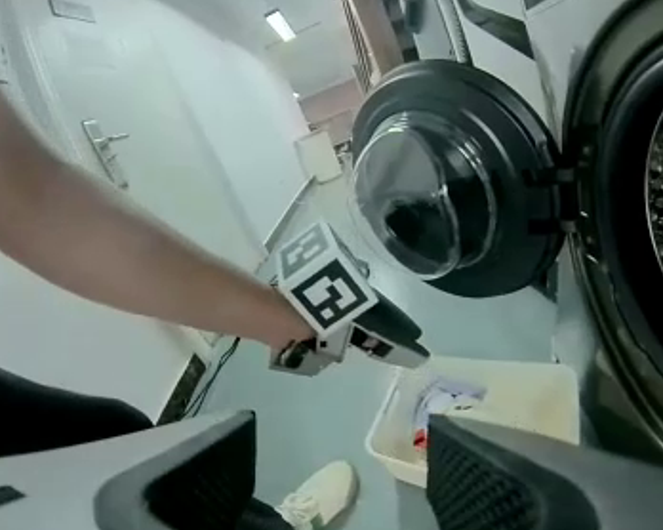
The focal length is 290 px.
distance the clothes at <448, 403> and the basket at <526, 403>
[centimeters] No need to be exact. Looks like 16 cm.
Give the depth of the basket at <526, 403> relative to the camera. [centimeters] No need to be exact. About 47 cm from the camera.
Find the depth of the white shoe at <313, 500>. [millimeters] About 464 mm from the camera.
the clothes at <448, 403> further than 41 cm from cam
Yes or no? Yes.
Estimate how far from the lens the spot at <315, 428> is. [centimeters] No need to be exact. About 68 cm.
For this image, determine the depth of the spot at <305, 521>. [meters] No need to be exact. 0.43 m or so.
